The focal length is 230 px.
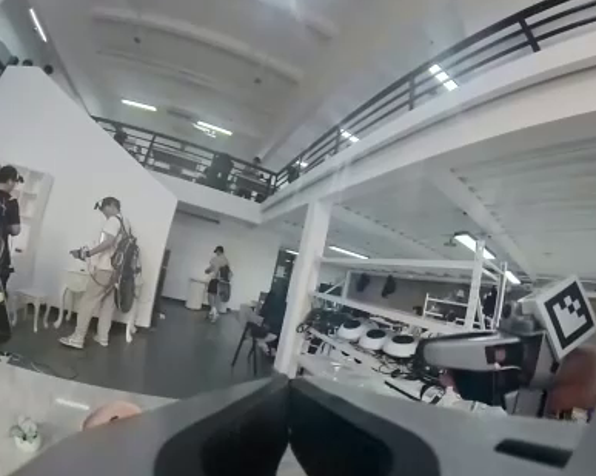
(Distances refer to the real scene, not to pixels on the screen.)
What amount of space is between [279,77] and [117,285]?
5.540 m

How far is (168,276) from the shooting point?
4943 mm

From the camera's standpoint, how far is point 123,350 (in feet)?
6.921

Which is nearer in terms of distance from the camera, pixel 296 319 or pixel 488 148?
pixel 488 148

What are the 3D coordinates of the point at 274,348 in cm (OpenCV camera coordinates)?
(-34.2, 165.9, 321.7)

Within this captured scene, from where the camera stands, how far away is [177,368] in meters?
2.141

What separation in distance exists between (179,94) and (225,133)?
2017 mm

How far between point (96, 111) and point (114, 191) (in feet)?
16.282

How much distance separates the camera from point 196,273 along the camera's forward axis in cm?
523.5

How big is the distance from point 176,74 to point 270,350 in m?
6.914

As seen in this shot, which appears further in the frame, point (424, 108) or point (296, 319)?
point (296, 319)

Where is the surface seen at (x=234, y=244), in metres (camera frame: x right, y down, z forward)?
(-1.569, 0.137, 5.660)

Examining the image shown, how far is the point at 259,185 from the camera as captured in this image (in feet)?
17.823

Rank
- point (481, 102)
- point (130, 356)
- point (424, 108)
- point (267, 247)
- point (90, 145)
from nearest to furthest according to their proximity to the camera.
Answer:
1. point (481, 102)
2. point (424, 108)
3. point (130, 356)
4. point (90, 145)
5. point (267, 247)

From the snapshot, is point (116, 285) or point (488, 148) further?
point (116, 285)

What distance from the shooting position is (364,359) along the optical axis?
5.752ft

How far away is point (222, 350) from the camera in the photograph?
3022mm

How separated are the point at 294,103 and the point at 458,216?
4526 mm

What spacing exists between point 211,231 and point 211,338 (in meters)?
2.788

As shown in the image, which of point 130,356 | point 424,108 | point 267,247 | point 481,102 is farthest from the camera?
point 267,247

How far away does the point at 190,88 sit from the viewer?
5.635m

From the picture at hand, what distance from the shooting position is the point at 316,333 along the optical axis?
2421 mm

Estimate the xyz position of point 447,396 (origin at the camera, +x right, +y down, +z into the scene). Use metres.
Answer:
(0.907, 0.916, 1.061)
